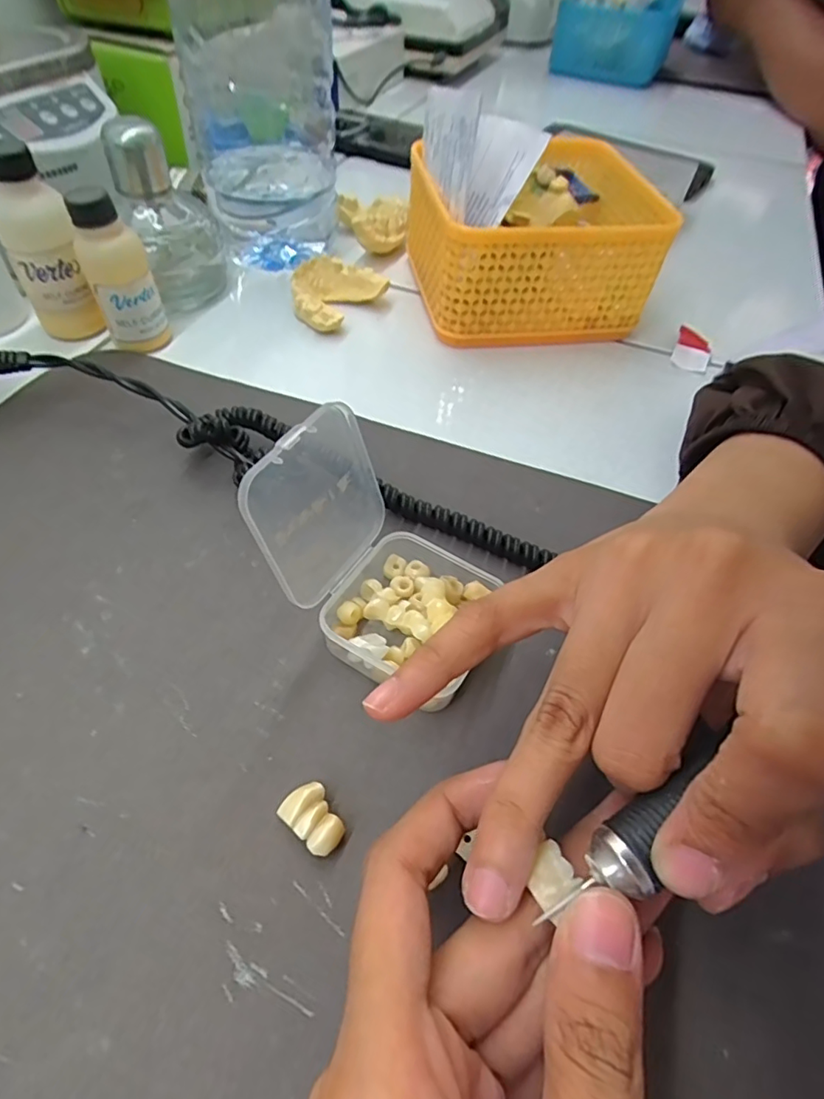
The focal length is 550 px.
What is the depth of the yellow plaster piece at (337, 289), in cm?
33.6
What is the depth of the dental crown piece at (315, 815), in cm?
16.7
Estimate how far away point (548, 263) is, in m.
0.308
